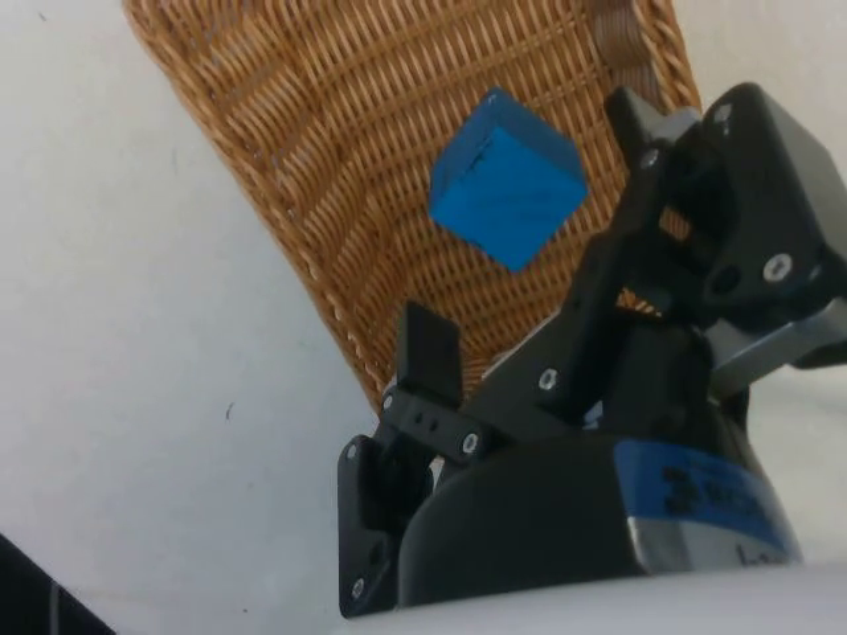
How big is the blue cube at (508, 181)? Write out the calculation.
Real size ≈ 6.4 cm
Edge pixels: (465, 241), (549, 126)
Size in pixels = √((549 − 465)² + (241 − 126)²) = 142 px
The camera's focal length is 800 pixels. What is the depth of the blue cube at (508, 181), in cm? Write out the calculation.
Distance = focal length × real size / size in pixels = 800 × 6.4 / 142 = 36.1 cm
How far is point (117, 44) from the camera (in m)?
0.380
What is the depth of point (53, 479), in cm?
56.8
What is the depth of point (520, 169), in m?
0.331
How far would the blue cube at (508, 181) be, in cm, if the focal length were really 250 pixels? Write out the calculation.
Distance = focal length × real size / size in pixels = 250 × 6.4 / 142 = 11.3 cm
